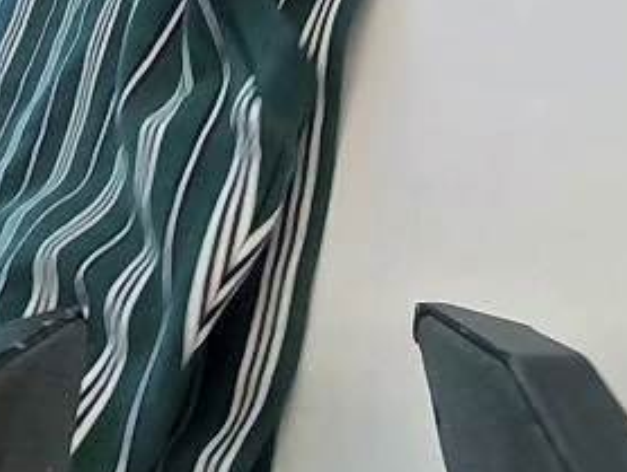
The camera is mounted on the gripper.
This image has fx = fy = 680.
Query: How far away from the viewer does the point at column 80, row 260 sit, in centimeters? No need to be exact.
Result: 22
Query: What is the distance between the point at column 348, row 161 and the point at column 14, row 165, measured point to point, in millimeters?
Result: 164
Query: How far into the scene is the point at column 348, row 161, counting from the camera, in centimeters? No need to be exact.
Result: 18
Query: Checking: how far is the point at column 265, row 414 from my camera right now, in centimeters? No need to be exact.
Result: 15
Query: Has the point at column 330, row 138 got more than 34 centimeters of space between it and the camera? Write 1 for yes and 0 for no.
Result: 0
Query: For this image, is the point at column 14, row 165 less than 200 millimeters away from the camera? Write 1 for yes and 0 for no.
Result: 0
